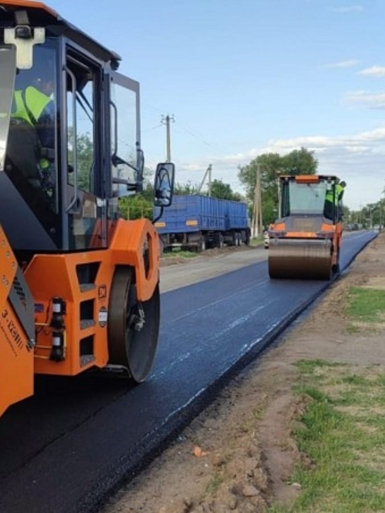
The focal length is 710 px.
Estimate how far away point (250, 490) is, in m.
3.896
